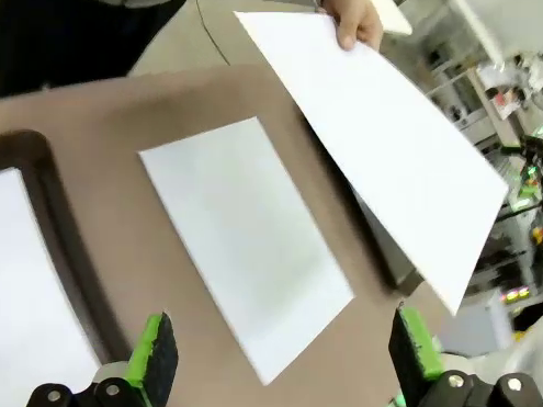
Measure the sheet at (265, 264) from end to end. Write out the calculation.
Real size ≈ 31.3 cm
Edge pixels: (195, 136), (309, 343)
Apparent size = √((309 − 195)² + (343 − 136)²) = 236 px
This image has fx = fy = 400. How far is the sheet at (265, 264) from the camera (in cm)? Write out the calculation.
Distance from the camera = focal length × real size / apparent size = 400 × 31.3 / 236 = 53.1 cm
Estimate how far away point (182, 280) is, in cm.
42.3
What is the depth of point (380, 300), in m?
0.629
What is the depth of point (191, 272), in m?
0.434
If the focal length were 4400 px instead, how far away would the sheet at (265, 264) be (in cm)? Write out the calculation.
Distance from the camera = focal length × real size / apparent size = 4400 × 31.3 / 236 = 583.6 cm
